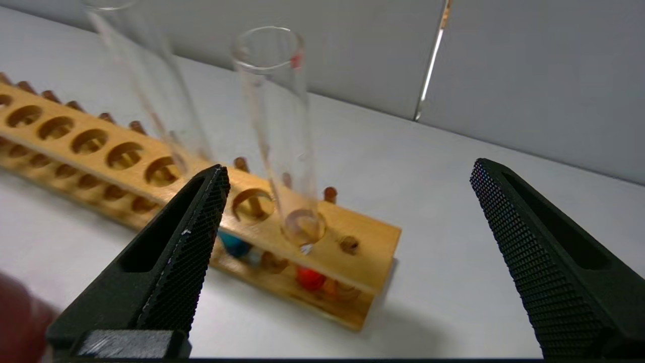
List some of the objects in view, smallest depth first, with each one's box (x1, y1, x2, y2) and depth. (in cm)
- wooden test tube rack: [0, 73, 401, 330], 18.6 cm
- dark red object: [297, 267, 326, 291], 21.8 cm
- blue ball: [218, 231, 251, 259], 22.7 cm

